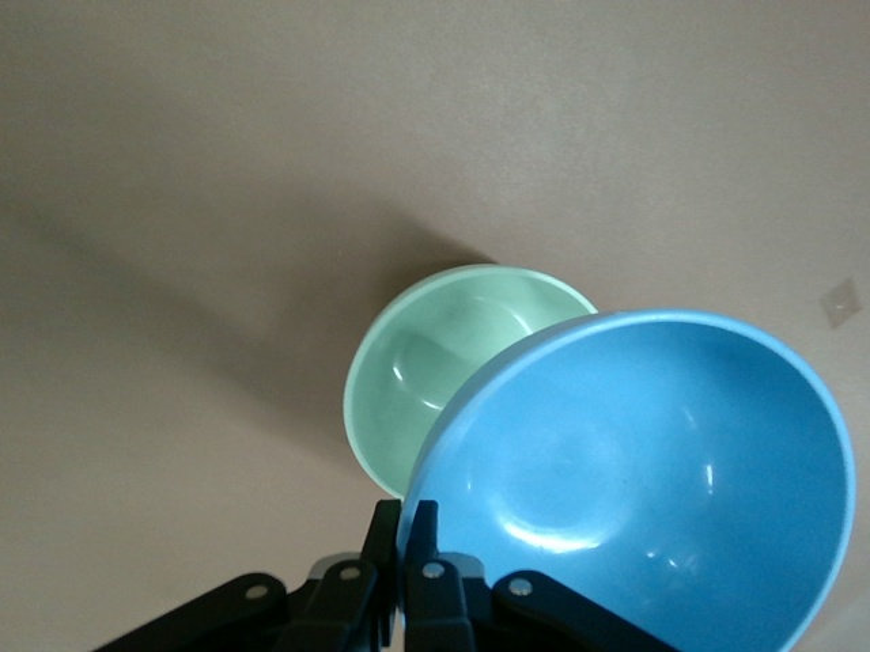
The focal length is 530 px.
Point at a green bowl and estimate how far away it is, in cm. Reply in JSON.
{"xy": [457, 318], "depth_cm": 28.5}
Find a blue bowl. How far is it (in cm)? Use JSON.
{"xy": [650, 458], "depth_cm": 18.2}
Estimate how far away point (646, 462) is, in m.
0.183
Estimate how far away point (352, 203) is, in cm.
25.7
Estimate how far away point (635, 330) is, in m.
0.156
